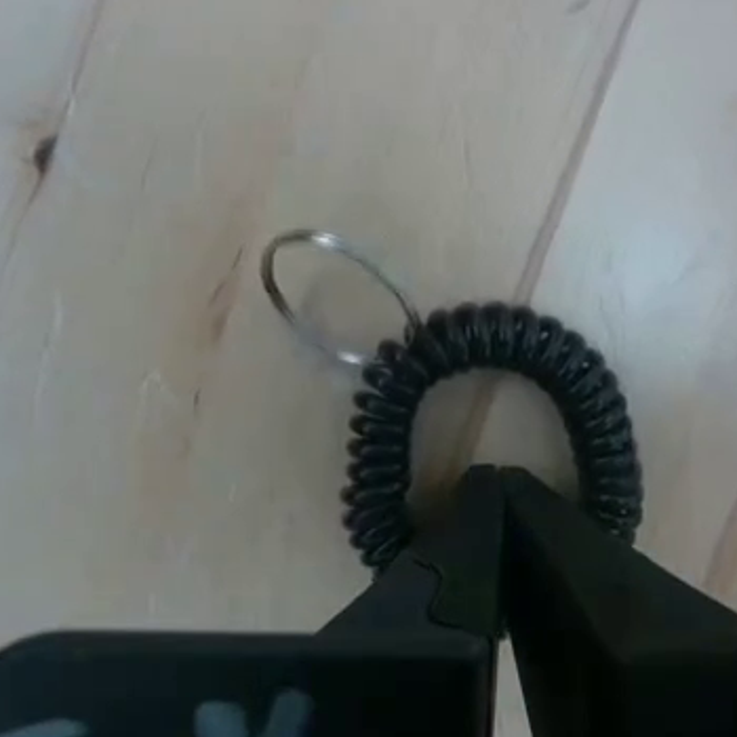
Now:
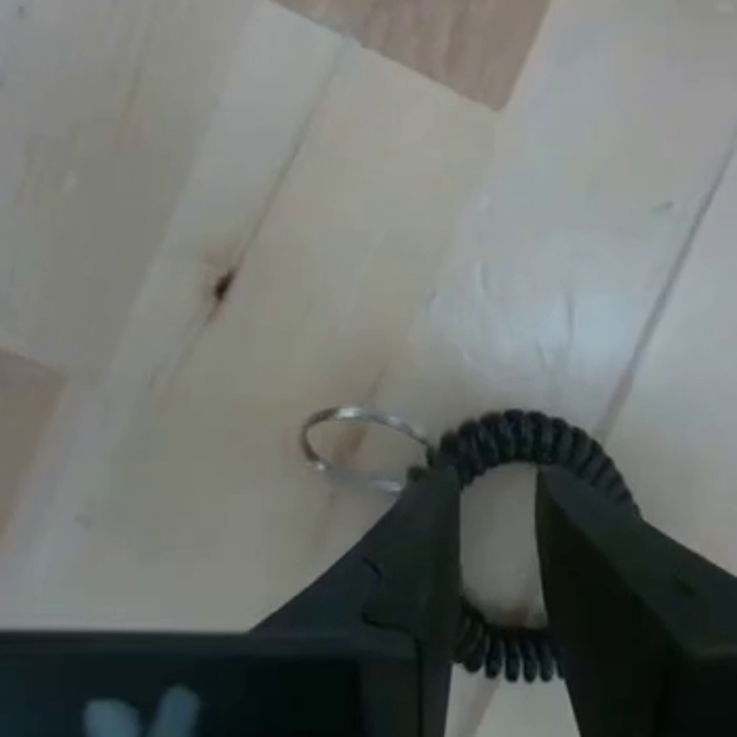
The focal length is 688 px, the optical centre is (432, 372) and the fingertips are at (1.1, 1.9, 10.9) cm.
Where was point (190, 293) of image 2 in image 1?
[8, 165]
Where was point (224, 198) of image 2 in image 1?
[32, 48]
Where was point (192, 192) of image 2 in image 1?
out of view
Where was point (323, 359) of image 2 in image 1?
[174, 229]
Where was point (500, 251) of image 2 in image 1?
[373, 79]
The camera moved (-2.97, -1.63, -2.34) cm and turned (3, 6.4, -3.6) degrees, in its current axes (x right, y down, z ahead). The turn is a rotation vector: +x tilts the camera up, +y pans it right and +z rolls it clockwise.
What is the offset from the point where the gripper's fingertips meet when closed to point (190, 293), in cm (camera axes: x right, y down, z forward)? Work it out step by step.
In image 1: (8, 165)
Lens distortion: small
Corrected for the turn = (8, 165) rotated by (-3, -6.4, 3.6) degrees = (-84, 159)
Shift in x = -84 − 190 = -274 px
Pixels from centre = -84 − 432 = -516 px
Depth = (focal length × move right − pixels from centre × move ahead) ÷ shift = (688 × (-2.97) − (-516) × (-2.34)) ÷ (-274) = (-2043.36 − 1207.44) ÷ (-274) = -3250.8 ÷ (-274) = 11.9 cm
Right of the camera = (x − centre x) × depth ÷ focal length = (190 − 432) × 11.9 ÷ 688 = -4.2 cm
Down from the camera = (y − centre y) × depth ÷ focal length = (293 − 372) × 11.9 ÷ 688 = -1.4 cm
Offset = (right, down, depth) − fingertips = (-4.2, -1.4, 11.9) − (1.1, 1.9, 10.9) = (-5.3, -3.3, 1.0) cm
Between the fingers? no
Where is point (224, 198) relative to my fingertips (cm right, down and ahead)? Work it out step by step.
In image 1: (32, 48)
Lens distortion: small
Corrected for the turn = (32, 48) rotated by (-3, -6.4, 3.6) degrees = (-45, 41)
Shift in x = -45 − 224 = -269 px
Pixels from centre = -45 − 432 = -477 px
Depth = (focal length × move right − pixels from centre × move ahead) ÷ shift = (688 × (-2.97) − (-477) × (-2.34)) ÷ (-269) = (-2043.36 − 1116.18) ÷ (-269) = -3159.54 ÷ (-269) = 11.7 cm
Right of the camera = (x − centre x) × depth ÷ focal length = (224 − 432) × 11.7 ÷ 688 = -3.5 cm
Down from the camera = (y − centre y) × depth ÷ focal length = (198 − 372) × 11.7 ÷ 688 = -3.0 cm
Offset = (right, down, depth) − fingertips = (-3.5, -3.0, 11.7) − (1.1, 1.9, 10.9) = (-4.6, -4.9, 0.8) cm
Between the fingers? no
